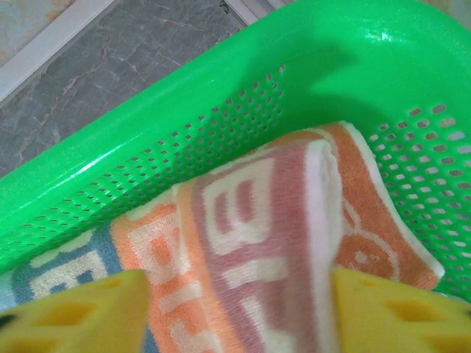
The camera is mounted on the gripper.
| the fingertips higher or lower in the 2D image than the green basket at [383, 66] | Lower. |
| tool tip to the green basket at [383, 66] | 4.4 inches. |
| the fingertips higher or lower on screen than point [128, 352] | Higher. |
